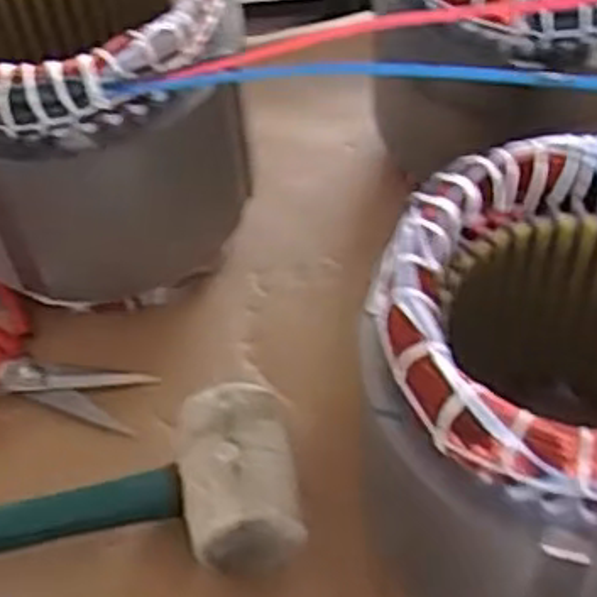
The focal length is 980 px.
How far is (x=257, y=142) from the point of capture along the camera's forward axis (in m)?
0.571

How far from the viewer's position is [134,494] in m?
0.423

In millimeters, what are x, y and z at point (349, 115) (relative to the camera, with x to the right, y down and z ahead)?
(30, -109, 581)

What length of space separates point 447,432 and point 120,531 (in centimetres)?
19.1

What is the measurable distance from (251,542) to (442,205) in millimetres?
159

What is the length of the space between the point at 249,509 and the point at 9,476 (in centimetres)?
13.5

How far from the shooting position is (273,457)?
0.412 metres

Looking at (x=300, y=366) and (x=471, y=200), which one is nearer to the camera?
(x=471, y=200)

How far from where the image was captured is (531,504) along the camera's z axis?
303 mm

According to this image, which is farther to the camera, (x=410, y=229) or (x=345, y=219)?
(x=345, y=219)

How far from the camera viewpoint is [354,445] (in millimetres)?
453

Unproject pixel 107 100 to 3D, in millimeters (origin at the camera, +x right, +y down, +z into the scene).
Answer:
(-76, -78, 387)

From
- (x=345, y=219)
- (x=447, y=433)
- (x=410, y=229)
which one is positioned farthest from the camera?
(x=345, y=219)

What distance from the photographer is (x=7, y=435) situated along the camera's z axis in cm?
47.2

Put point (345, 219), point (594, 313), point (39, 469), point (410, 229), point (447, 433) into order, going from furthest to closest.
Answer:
point (345, 219), point (39, 469), point (594, 313), point (410, 229), point (447, 433)

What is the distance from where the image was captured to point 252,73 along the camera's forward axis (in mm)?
357

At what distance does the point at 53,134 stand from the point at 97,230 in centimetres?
10.8

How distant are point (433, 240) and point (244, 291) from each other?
0.656 feet

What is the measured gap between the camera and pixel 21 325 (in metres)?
0.505

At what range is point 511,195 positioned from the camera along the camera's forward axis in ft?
1.168

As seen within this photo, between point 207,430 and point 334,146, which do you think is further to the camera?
point 334,146

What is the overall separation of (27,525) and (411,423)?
18.5 centimetres

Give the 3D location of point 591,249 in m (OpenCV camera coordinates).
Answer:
(0.114, -0.019, 0.376)
